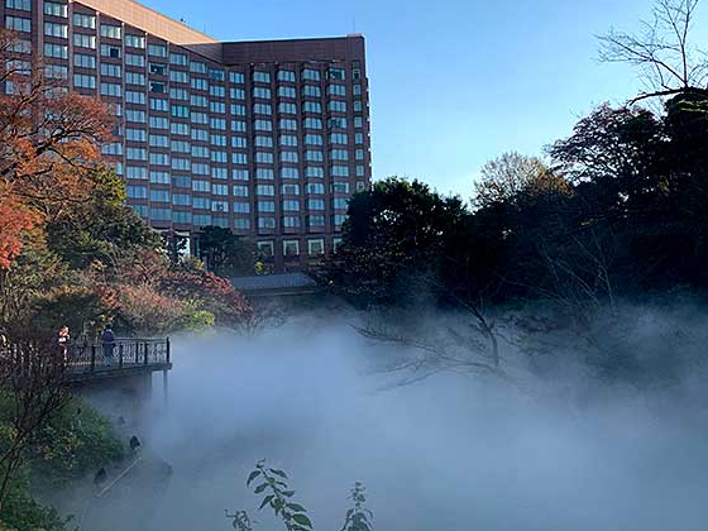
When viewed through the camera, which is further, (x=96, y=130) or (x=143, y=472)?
(x=96, y=130)

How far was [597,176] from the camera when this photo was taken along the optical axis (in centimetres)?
2708

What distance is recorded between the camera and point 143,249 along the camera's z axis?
3698 cm

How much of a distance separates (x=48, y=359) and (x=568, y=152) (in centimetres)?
2534

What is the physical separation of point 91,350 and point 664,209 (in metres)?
16.5

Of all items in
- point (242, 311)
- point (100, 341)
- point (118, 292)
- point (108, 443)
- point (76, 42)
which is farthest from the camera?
point (76, 42)

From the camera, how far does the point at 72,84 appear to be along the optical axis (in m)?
67.3

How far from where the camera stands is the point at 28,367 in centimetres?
1019

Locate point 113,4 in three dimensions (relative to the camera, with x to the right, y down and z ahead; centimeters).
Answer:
(-2364, -2562, 7196)

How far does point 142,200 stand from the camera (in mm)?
71777

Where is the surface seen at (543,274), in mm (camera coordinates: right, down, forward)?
(6190, 311, 24042)

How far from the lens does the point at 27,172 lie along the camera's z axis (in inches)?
1002

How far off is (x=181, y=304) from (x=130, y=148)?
4511cm

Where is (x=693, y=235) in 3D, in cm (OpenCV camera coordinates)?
(917, -80, 1983)

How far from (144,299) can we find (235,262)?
124 ft

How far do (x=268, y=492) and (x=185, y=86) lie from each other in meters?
68.9

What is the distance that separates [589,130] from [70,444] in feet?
80.9

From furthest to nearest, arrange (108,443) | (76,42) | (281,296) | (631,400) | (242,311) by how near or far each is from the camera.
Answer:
1. (76,42)
2. (281,296)
3. (242,311)
4. (631,400)
5. (108,443)

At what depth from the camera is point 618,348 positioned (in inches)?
733

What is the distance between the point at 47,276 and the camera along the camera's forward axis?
99.3 feet

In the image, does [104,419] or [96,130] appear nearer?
[104,419]

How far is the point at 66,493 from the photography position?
1179cm

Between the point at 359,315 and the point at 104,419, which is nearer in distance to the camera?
the point at 104,419
